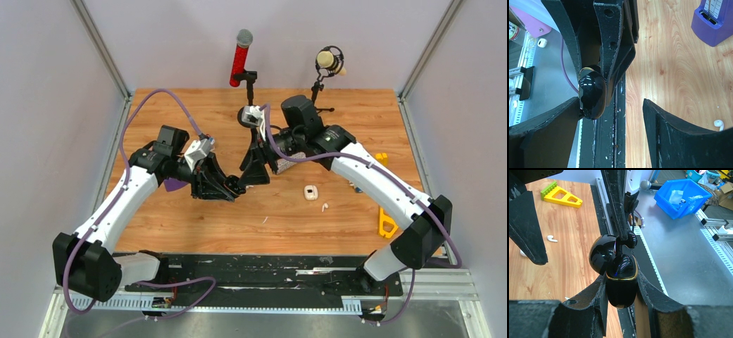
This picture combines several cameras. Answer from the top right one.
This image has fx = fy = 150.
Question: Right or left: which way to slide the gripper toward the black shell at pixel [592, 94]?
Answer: left

